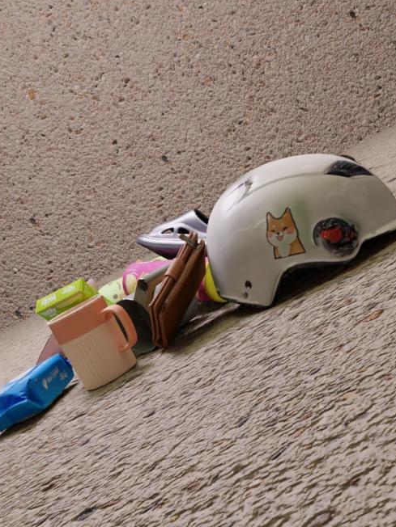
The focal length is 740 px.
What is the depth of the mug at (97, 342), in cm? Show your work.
Edges: (78, 304), (119, 376)
Physical size ≈ 11.2 cm
Size in pixels = √((119 − 78)² + (376 − 304)²) = 83 px
Depth = focal length × physical size ÷ size in pixels = 740 × 11.2 ÷ 83 = 99.9 cm
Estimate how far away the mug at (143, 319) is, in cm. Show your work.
Edges: (132, 348), (198, 304)
Physical size ≈ 11.3 cm
Size in pixels = √((198 − 132)² + (348 − 304)²) = 79 px
Depth = focal length × physical size ÷ size in pixels = 740 × 11.3 ÷ 79 = 105.8 cm
